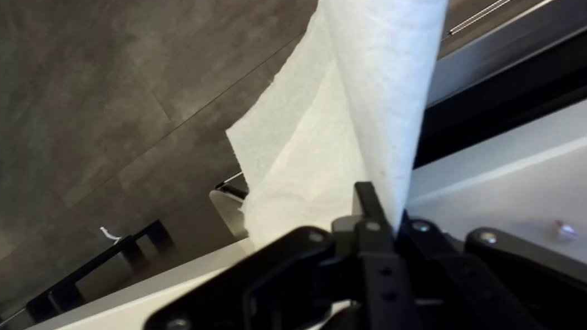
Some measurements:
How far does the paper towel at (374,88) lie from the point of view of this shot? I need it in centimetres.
Depth: 14.8 centimetres.
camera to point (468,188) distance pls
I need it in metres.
Depth: 0.156 metres.
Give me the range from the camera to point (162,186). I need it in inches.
I'd estimate 58.9 inches.
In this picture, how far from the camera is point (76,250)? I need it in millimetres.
Close to 1928 millimetres.
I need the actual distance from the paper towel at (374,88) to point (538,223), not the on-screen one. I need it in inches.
That's roughly 3.1 inches.
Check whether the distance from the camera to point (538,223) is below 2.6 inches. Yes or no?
no
